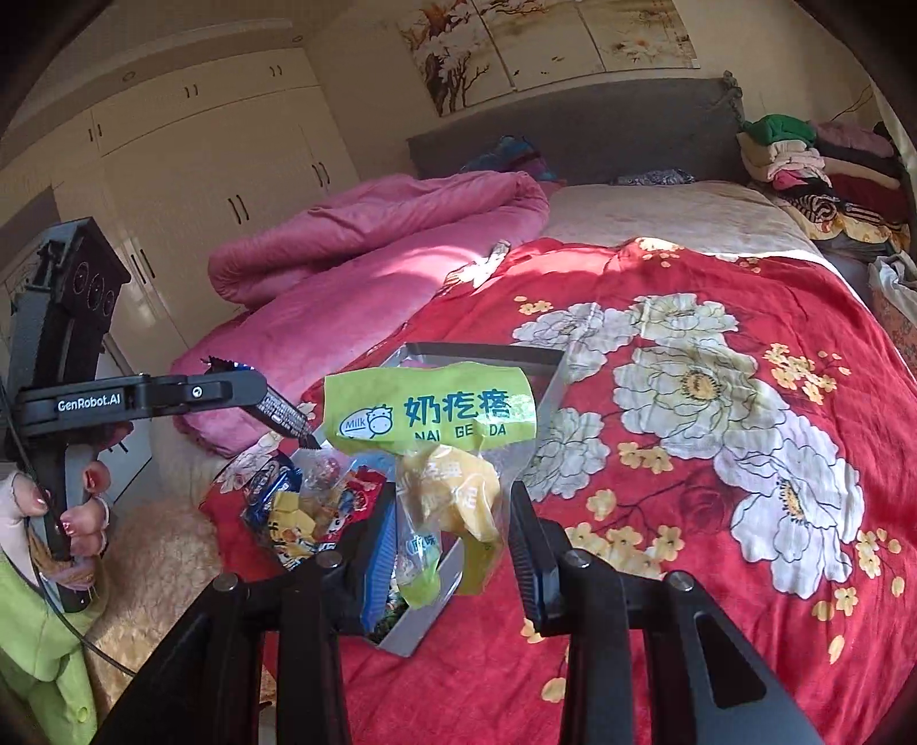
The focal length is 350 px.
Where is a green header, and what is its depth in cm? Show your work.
Pixel: (475, 407)
Edges: (324, 411), (534, 404)
Apparent size = sqrt((534 - 324)^2 + (411 - 404)^2) = 210 px
True size: about 7.7 cm
Distance from the camera = focal length * true size / apparent size = 350 * 7.7 / 210 = 12.8 cm
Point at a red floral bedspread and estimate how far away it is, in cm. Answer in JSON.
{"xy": [733, 425], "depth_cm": 21.2}
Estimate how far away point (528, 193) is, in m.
0.871
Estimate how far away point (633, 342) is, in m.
0.341
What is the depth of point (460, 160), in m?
1.880
